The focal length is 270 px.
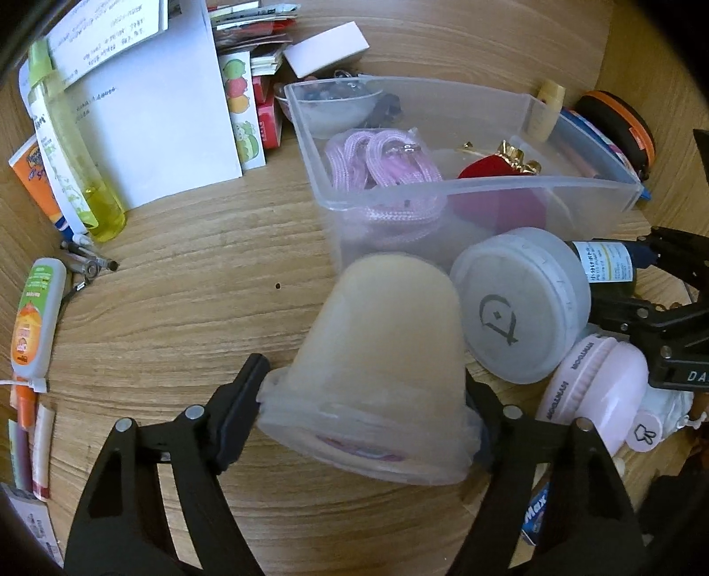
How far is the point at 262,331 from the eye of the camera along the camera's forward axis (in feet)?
0.433

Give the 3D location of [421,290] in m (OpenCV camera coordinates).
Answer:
(0.022, 0.001, 0.089)

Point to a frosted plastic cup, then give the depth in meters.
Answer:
[381, 337], 0.078 meters

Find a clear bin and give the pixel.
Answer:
(532, 191)

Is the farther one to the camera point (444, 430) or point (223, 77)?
point (223, 77)

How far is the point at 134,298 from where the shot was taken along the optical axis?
13.9cm

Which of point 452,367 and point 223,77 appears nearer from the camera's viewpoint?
point 452,367

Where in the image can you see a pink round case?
(598, 390)

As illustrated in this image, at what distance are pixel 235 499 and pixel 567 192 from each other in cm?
21.5

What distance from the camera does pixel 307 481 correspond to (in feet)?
0.304

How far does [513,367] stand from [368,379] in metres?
0.073

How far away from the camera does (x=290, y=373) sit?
74 mm

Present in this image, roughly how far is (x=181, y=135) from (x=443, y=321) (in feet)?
0.745

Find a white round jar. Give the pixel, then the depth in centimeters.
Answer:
[519, 306], 8.9 centimeters

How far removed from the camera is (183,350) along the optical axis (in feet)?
0.404

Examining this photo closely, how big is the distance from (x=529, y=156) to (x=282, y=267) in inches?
11.04

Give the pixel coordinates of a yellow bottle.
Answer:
(75, 155)

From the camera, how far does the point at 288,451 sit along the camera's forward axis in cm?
10.0

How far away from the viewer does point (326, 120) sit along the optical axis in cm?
20.2

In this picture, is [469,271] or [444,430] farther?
[469,271]

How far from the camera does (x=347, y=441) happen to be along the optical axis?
6.0 cm

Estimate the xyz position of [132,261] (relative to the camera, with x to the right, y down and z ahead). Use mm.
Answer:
(-171, -20, 157)
